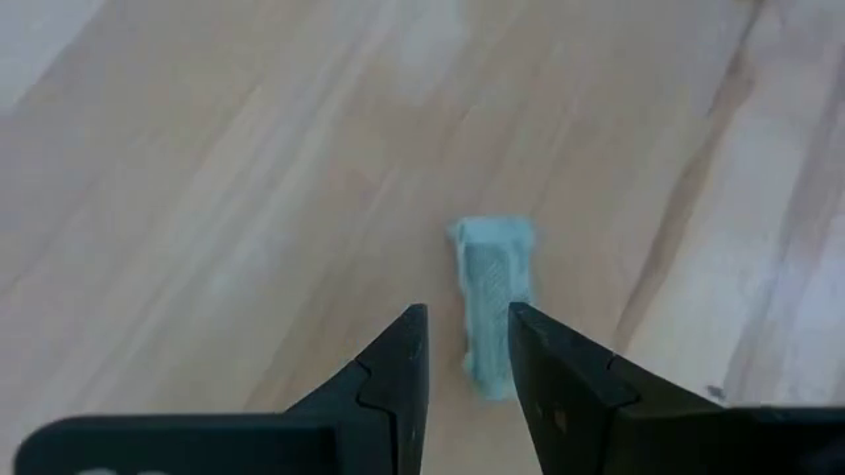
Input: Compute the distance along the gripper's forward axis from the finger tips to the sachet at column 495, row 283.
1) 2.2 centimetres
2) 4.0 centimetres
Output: 1
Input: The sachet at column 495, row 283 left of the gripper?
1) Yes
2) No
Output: 2
